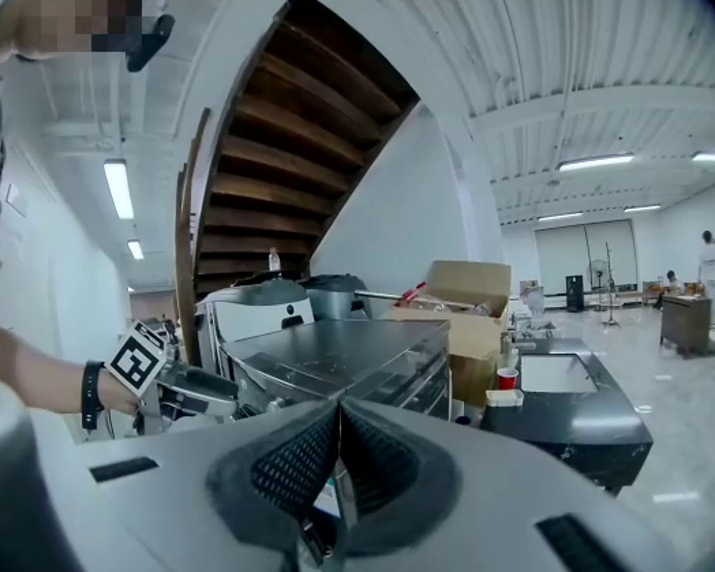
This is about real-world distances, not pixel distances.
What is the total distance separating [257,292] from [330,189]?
49.67 inches

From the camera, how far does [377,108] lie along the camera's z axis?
4.396 ft

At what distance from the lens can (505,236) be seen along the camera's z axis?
485.7cm

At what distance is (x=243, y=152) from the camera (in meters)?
1.071

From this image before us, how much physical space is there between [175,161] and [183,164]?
8.2 cm

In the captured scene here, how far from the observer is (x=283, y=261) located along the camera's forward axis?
2223 mm

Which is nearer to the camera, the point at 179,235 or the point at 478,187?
the point at 179,235

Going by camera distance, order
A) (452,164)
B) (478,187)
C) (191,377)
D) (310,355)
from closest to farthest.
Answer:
(191,377) < (310,355) < (452,164) < (478,187)

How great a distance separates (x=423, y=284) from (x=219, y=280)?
72.96 inches

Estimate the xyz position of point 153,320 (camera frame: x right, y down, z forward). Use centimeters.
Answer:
(-630.7, 100.4, 464.9)

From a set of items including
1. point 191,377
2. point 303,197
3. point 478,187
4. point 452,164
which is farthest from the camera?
point 478,187

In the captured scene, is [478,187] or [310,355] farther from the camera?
[478,187]

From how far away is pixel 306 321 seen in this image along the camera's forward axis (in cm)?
112.7

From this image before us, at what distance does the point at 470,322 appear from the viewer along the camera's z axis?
0.771m

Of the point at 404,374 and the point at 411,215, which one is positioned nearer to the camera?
the point at 404,374

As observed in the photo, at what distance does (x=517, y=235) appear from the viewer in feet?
15.310

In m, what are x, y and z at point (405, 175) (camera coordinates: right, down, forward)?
(0.414, -0.931, 1.616)

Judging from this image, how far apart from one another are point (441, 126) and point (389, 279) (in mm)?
1416

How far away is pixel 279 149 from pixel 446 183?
1.273 meters

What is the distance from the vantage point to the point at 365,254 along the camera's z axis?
1.928m

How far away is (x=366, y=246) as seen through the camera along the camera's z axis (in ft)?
6.257

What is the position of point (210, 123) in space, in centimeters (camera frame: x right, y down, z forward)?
(-100.1, -115.8, 103.1)

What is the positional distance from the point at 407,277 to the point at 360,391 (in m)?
1.512
